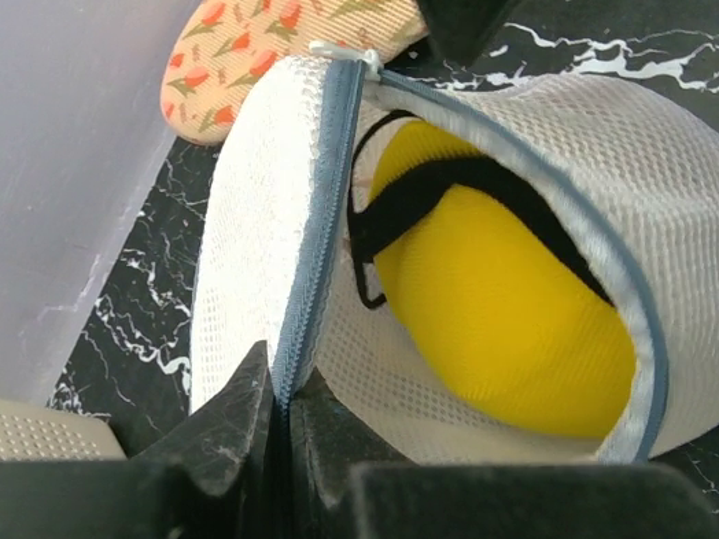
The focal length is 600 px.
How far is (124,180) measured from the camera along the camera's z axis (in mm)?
604

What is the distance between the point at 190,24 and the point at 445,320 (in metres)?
0.468

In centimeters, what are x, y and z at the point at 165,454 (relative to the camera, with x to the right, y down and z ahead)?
(-2.6, 2.5, 7.7)

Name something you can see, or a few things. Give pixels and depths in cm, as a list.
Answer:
- bra (504,307): 19.8 cm
- laundry bag (708,254): 17.2 cm

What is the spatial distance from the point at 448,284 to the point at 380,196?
0.038m

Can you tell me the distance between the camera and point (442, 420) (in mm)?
211

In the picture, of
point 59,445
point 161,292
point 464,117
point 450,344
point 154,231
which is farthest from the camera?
point 154,231

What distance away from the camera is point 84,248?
60.3 centimetres

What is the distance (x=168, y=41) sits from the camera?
58.5 centimetres

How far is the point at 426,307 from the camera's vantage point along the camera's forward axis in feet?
0.696

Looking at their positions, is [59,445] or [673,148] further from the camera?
[59,445]

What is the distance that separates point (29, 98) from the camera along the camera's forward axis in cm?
52.1

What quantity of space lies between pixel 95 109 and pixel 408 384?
49.2 cm

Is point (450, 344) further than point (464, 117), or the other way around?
point (450, 344)

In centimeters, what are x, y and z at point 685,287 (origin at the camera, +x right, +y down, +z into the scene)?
(8.4, 0.5, 16.4)

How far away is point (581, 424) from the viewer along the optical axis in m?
0.206

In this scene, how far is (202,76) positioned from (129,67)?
108 millimetres

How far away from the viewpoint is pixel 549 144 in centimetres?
15.9
